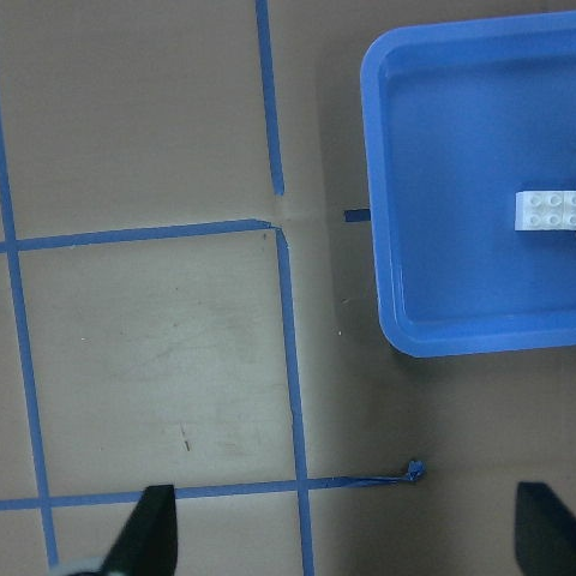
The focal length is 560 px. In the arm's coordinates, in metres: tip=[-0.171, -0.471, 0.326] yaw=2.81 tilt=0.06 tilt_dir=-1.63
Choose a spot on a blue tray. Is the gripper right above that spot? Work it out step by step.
Blue tray: pixel (485, 111)
Going straight down, the gripper lands at: (329, 333)
Gap right in the picture: about 0.137 m
Gap up in the picture: about 0.188 m
Picture right, in the arm's axes = (cos(yaw), sin(yaw)) = (cos(2.81), sin(2.81)) = (-0.946, 0.326)
Picture up, in the arm's axes = (-sin(yaw), cos(yaw)) = (-0.326, -0.946)
Move = gap right * picture right + gap up * picture up = 0.137 * (-0.946, 0.326) + 0.188 * (-0.326, -0.946) = (-0.191, -0.133) m
New position = tip + move = (-0.171, -0.471) + (-0.191, -0.133) = (-0.362, -0.604) m
Length of the move = sqrt((-0.191)^2 + (-0.133)^2) = 0.233 m
Lined up (within 0.02 m)? 0.233 >= 0.02, so no
